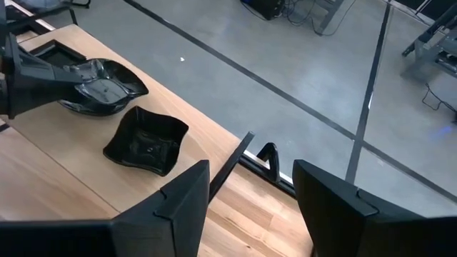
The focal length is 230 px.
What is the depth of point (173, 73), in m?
1.803
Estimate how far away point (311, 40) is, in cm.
265.0
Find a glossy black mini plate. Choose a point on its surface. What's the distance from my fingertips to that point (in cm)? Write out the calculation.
Where the fingertips would meet: pixel (255, 168), depth ≈ 10.9 cm
Glossy black mini plate: pixel (143, 146), depth ≈ 33.0 cm
Forward = object depth - fingertip depth = 33.0 - 10.9 = 22.1 cm
Right of the fingertips ≈ -13.8 cm
Down from the fingertips ≈ 0.7 cm
Straight-line distance = √(forward² + right² + down²) = √(22.1² + (-13.8)² + 0.7²) = 26.1 cm
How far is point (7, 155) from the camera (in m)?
0.416
